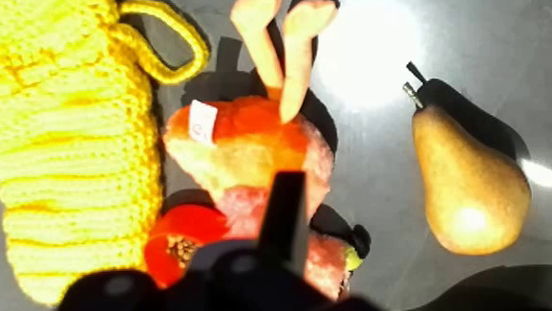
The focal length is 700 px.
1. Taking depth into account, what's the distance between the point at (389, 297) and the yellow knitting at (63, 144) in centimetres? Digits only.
25.1
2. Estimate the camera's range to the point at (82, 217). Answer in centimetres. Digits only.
49.5
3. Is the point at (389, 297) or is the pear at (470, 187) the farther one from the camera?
point at (389, 297)
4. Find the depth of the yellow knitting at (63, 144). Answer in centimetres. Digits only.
48.2
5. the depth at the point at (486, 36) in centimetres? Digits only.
43.1
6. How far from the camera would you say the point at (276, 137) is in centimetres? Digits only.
43.0
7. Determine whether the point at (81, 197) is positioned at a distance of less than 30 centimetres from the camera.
No.
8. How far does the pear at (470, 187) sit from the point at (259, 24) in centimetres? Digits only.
16.2
